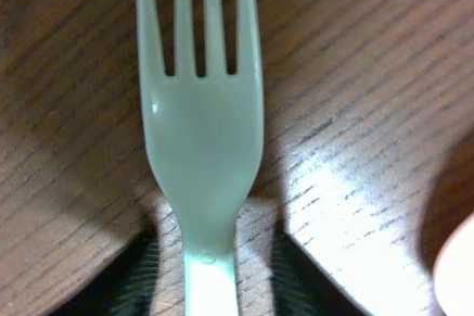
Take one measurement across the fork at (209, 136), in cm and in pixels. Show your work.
Physical size ≈ 2.5 cm
Edges: (145, 140), (262, 134)
Size in pixels = √((262 - 145)² + (140 - 134)²) = 117 px
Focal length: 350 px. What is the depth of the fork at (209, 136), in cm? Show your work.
Distance = focal length × physical size / size in pixels = 350 × 2.5 / 117 = 7.5 cm
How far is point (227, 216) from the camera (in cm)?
8.1
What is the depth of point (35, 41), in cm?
7.2
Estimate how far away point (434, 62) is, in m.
0.072
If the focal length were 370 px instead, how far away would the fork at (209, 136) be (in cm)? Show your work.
Distance = focal length × physical size / size in pixels = 370 × 2.5 / 117 = 7.9 cm
